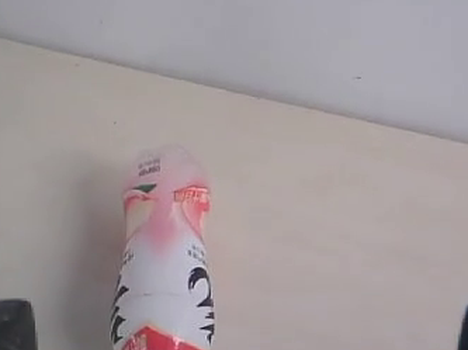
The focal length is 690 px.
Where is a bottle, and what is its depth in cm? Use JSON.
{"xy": [166, 286], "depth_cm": 44.2}
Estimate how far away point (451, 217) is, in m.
0.57
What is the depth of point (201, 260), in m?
0.47
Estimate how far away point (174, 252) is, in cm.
46.4
